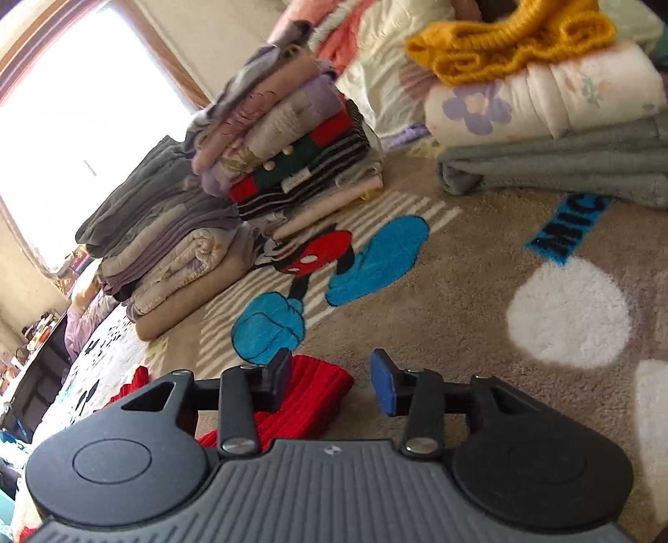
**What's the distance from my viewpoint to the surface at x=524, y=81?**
0.150m.

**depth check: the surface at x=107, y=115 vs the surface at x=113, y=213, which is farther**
The surface at x=107, y=115.

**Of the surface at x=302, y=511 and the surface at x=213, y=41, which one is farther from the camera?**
The surface at x=213, y=41.

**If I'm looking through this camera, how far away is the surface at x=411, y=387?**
0.092m.

